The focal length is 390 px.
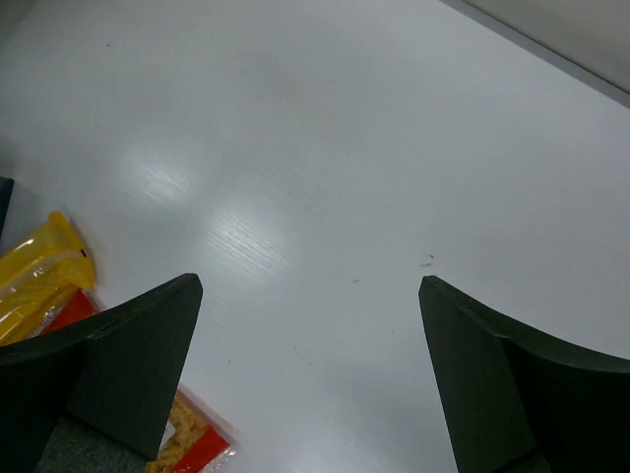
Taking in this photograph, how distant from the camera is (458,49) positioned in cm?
47.7

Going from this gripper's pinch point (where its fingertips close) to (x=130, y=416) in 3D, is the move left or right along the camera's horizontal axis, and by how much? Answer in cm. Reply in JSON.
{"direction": "left", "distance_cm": 4.3}

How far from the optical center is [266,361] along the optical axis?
41.3cm

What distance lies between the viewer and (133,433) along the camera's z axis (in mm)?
99

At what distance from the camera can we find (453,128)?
46.1cm

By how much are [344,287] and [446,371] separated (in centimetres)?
31.0

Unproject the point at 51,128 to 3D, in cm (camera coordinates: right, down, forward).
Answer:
(-32.2, -12.4, 45.3)

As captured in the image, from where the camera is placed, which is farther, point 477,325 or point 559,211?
point 559,211

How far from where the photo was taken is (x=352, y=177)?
0.448 meters

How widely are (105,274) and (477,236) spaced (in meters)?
0.419

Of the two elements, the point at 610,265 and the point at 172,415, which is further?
the point at 610,265

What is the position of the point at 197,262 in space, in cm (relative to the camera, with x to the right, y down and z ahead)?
(-14.0, 3.2, 42.9)

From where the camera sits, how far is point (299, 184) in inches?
17.54

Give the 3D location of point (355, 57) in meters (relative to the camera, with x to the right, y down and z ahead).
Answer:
(0.039, -0.216, 0.474)

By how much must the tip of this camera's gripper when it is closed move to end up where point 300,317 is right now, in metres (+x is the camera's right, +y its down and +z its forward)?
(-0.019, 0.072, 0.272)

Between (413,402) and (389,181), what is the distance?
9.59 inches

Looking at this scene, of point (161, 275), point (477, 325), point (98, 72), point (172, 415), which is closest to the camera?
point (477, 325)

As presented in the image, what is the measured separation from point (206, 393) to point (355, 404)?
0.159 metres

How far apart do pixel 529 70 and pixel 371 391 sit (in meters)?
0.427

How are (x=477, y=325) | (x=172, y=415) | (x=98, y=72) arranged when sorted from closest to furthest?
(x=477, y=325), (x=172, y=415), (x=98, y=72)

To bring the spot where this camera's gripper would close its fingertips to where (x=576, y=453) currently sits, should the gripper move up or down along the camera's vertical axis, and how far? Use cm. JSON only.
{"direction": "down", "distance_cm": 1.7}

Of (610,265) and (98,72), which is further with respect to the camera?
(98,72)

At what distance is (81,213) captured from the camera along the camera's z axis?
1.429 ft

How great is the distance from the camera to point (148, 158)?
0.448 m

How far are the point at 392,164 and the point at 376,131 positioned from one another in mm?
44

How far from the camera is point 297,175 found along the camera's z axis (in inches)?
17.61

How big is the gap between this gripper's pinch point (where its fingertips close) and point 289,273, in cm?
28.2
